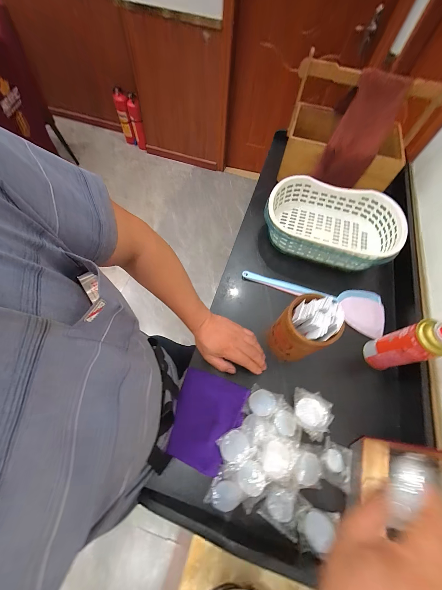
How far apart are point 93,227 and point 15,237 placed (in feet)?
0.29

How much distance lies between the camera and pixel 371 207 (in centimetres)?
66.4

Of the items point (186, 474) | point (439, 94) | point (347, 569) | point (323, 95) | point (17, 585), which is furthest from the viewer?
point (323, 95)

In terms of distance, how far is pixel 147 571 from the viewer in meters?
0.99

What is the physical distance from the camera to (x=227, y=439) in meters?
0.42

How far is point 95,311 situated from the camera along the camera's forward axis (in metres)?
0.22

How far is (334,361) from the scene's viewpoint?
1.934 ft

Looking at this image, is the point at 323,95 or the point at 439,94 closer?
the point at 439,94

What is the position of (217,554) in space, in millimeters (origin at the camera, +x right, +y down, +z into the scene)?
(-7, 503, 433)

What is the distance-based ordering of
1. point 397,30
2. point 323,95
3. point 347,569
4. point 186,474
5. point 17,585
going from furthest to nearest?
point 397,30
point 323,95
point 186,474
point 347,569
point 17,585

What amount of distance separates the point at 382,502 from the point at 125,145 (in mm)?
2704

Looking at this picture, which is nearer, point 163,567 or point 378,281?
point 378,281

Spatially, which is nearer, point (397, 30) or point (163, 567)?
point (163, 567)

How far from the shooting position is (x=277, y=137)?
0.90 meters

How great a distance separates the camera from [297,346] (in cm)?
42.8

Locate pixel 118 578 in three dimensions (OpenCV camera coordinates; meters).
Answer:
(-0.449, 1.238, 0.976)

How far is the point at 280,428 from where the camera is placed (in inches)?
17.03

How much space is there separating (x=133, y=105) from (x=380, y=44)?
1638 mm

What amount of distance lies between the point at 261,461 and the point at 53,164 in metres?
0.51

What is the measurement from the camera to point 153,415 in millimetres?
334

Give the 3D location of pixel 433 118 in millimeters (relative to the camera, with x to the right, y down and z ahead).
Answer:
(682, -566, 716)

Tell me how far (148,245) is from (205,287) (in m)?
1.32

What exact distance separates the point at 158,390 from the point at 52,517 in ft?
0.57
